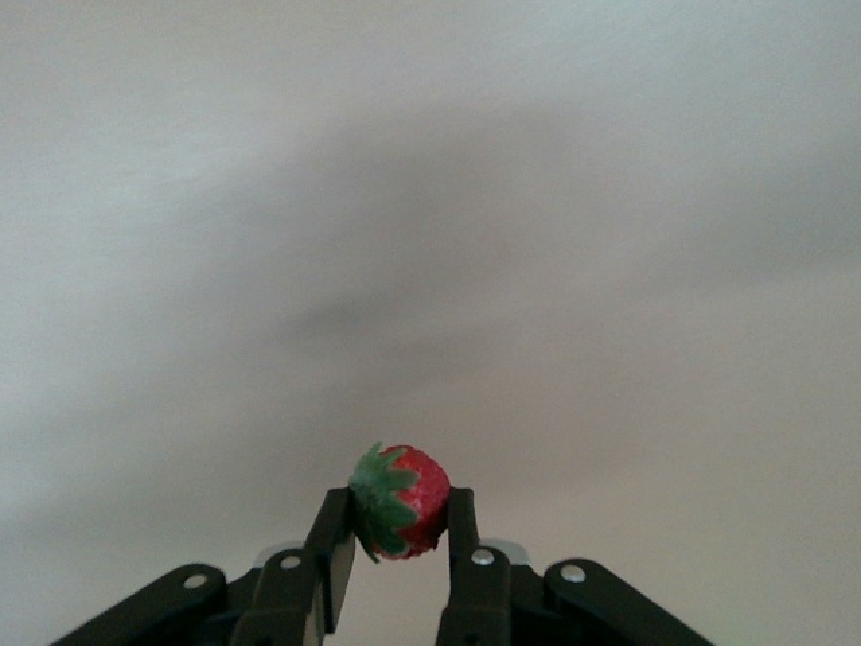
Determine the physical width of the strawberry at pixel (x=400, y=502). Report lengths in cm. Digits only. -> 2.8
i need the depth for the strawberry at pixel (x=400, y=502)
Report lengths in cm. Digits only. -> 14.9
